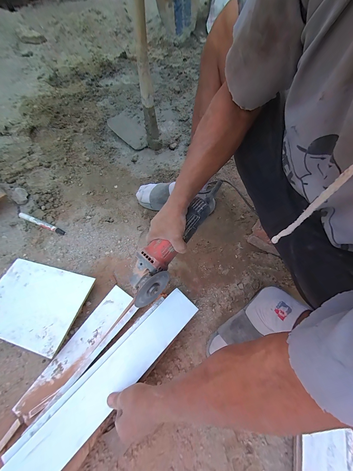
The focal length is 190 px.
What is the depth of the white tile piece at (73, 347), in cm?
43.2
